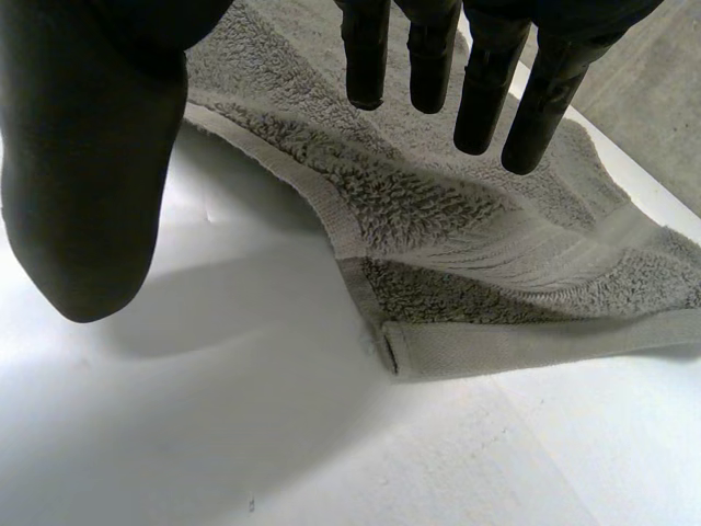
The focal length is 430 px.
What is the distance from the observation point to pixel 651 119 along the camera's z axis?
0.558 m

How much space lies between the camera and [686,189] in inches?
21.27

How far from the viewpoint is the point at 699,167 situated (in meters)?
0.528

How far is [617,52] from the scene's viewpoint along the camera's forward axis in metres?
0.575

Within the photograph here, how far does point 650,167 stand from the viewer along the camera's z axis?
0.565 meters

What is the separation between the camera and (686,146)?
1.756 feet
